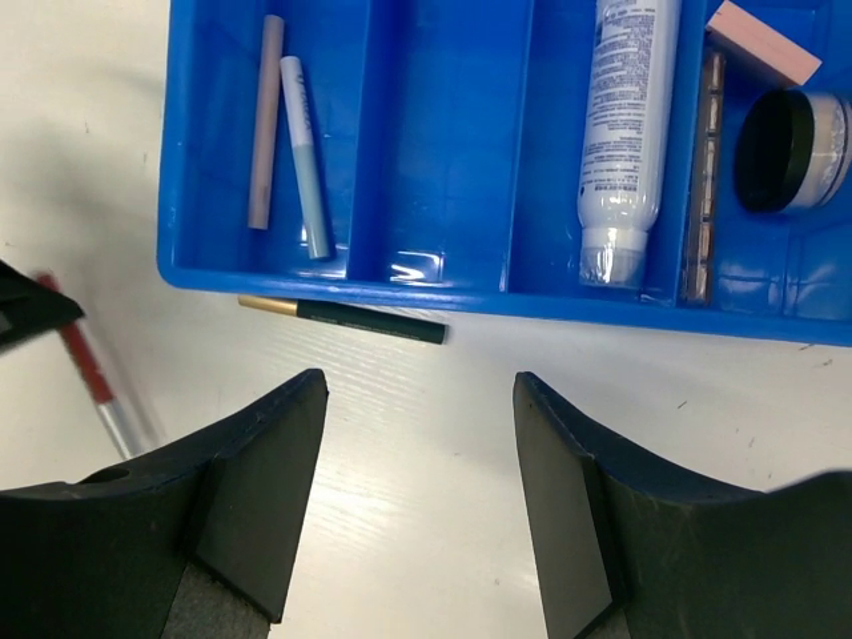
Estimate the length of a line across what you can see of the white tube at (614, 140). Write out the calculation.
Real size ~ 4.1 cm
Opposite edges: (584, 137), (665, 145)
Apparent size = sqrt((665 - 584)**2 + (145 - 137)**2) = 81 px
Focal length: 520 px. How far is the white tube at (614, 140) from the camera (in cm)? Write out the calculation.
Distance from the camera = focal length * real size / apparent size = 520 * 4.1 / 81 = 26.3 cm
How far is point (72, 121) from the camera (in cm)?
34.4
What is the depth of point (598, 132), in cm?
27.2
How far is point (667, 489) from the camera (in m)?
0.068
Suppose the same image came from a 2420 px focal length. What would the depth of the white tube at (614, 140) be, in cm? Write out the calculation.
Distance from the camera = focal length * real size / apparent size = 2420 * 4.1 / 81 = 122.5 cm
